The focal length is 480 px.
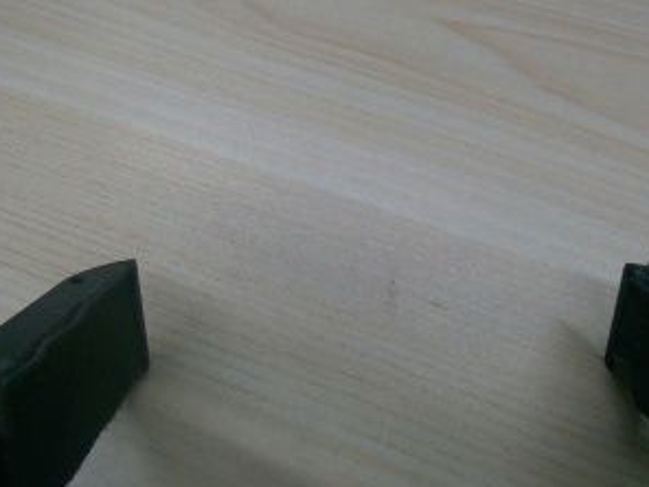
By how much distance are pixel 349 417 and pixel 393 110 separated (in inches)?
3.13

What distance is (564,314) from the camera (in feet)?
0.335

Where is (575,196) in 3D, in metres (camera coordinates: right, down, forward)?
(0.062, -0.012, 0.115)

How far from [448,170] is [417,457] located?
68 mm

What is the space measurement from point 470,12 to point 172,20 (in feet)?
0.301

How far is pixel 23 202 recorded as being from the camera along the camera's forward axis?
0.118 m

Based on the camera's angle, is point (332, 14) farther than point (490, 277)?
Yes

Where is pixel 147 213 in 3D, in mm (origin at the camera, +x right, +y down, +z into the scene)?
(-43, -7, 116)

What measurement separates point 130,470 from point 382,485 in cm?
4.8

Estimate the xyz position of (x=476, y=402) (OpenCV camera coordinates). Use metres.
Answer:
(0.030, 0.032, 0.094)

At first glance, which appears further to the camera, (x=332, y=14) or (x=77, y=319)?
(x=332, y=14)

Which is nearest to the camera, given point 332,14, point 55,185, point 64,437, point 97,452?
point 64,437

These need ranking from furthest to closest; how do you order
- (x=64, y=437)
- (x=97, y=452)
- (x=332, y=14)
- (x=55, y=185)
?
1. (x=332, y=14)
2. (x=55, y=185)
3. (x=97, y=452)
4. (x=64, y=437)

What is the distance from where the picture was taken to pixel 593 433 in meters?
0.091

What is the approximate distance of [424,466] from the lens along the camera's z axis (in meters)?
0.090

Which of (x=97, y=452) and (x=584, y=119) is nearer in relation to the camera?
(x=97, y=452)

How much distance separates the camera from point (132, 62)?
0.139m

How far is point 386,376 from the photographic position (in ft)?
0.319

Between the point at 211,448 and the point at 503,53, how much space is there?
12.9 centimetres

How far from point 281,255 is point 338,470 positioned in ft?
0.153

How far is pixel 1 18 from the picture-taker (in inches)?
5.84

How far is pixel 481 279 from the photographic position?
0.106 metres

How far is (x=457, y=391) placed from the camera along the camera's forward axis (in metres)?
0.096
